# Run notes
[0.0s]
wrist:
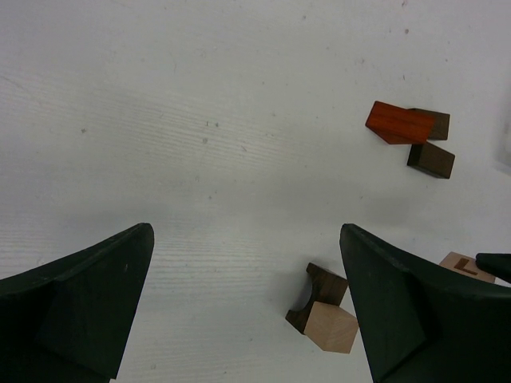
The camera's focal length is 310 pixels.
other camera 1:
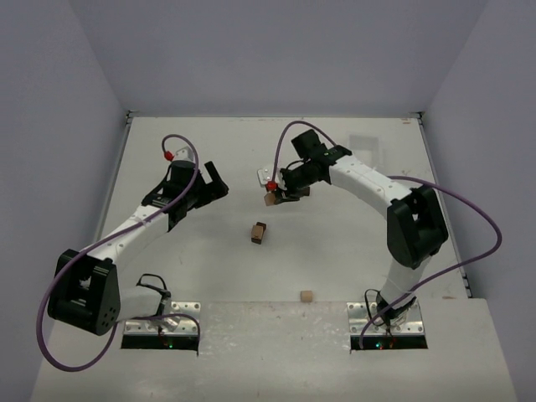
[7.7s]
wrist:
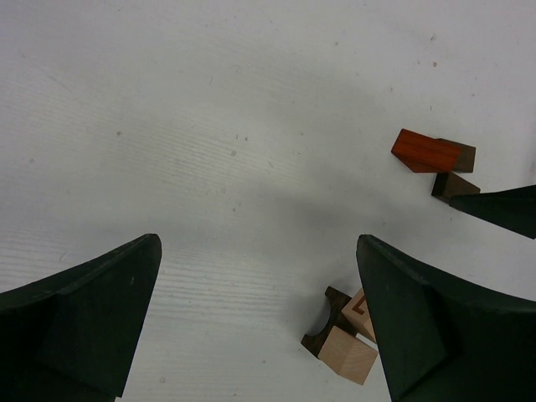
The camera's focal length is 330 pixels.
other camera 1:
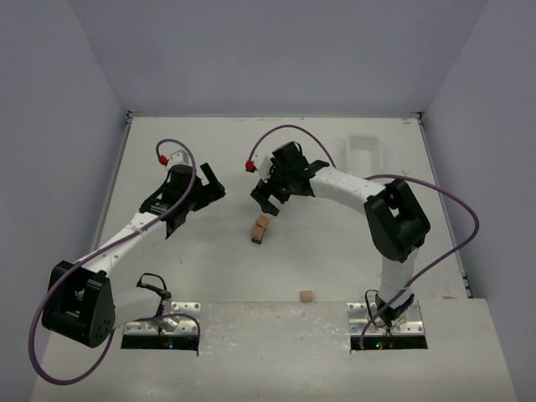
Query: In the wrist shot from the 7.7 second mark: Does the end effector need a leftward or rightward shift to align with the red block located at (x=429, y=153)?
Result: right
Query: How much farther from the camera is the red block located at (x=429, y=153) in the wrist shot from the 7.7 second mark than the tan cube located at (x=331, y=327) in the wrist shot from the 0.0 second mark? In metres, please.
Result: 0.069 metres
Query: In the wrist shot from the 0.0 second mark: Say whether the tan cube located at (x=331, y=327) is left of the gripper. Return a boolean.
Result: false
